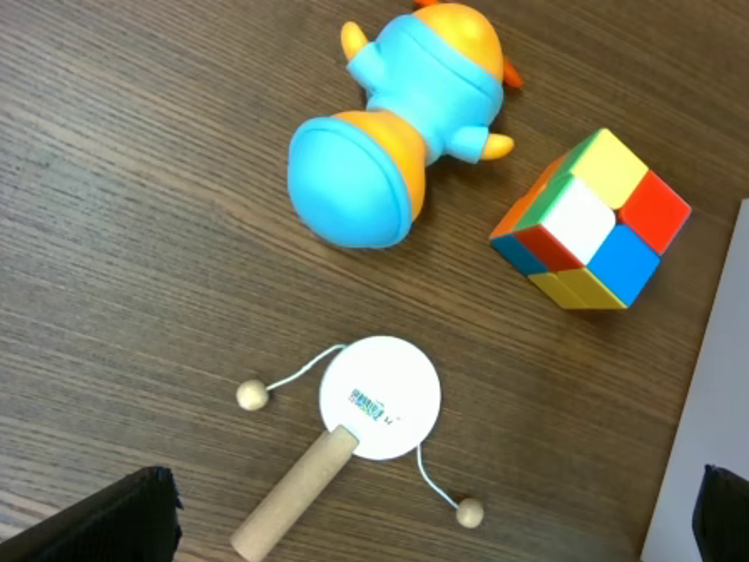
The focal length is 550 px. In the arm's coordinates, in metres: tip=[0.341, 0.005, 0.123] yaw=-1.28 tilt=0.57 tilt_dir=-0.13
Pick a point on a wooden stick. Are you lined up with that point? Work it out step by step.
Wooden stick: pixel (328, 454)
Going straight down, the gripper lands at: (355, 405)
Offset right in the picture ≈ -0.011 m
Offset up in the picture ≈ -0.018 m
Picture right, in the arm's axes = (cos(yaw), sin(yaw)) = (cos(-1.28), sin(-1.28)) = (0.287, -0.958)
Picture up, in the arm's axes = (-sin(yaw), cos(yaw)) = (0.958, 0.287)
Move = offset right × picture right + offset up × picture up = -0.011 × (0.287, -0.958) + (-0.018) × (0.958, 0.287) = (-0.020, 0.005) m
Target = tip + move = (0.341, 0.005) + (-0.020, 0.005) = (0.321, 0.010) m
Length of the move = √((-0.020)² + 0.005²) = 0.021 m
Lined up (within 0.02 m)? 0.021 ≥ 0.02, so no
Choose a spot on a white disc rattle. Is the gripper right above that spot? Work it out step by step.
White disc rattle: pixel (380, 390)
Going straight down, the gripper lands at: (355, 405)
Offset right in the picture ≈ 0.010 m
Offset up in the picture ≈ 0.006 m
Picture right, in the arm's axes = (cos(yaw), sin(yaw)) = (cos(-1.28), sin(-1.28)) = (0.287, -0.958)
Picture up, in the arm's axes = (-sin(yaw), cos(yaw)) = (0.958, 0.287)
Move = offset right × picture right + offset up × picture up = 0.010 × (0.287, -0.958) + 0.006 × (0.958, 0.287) = (0.009, -0.008) m
Target = tip + move = (0.341, 0.005) + (0.009, -0.008) = (0.350, -0.003) m
Length of the move = √(0.009² + (-0.008)²) = 0.012 m
Lined up (within 0.02 m)? 0.012 < 0.02, so yes
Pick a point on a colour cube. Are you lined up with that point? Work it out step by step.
Colour cube: pixel (584, 235)
Going straight down, the gripper lands at: (355, 405)
Offset right in the picture ≈ 0.079 m
Offset up in the picture ≈ 0.066 m
Picture right, in the arm's axes = (cos(yaw), sin(yaw)) = (cos(-1.28), sin(-1.28)) = (0.287, -0.958)
Picture up, in the arm's axes = (-sin(yaw), cos(yaw)) = (0.958, 0.287)
Move = offset right × picture right + offset up × picture up = 0.079 × (0.287, -0.958) + 0.066 × (0.958, 0.287) = (0.086, -0.057) m
Target = tip + move = (0.341, 0.005) + (0.086, -0.057) = (0.427, -0.052) m
Length of the move = √(0.086² + (-0.057)²) = 0.103 m
Lined up (within 0.02 m)? 0.103 ≥ 0.02, so no
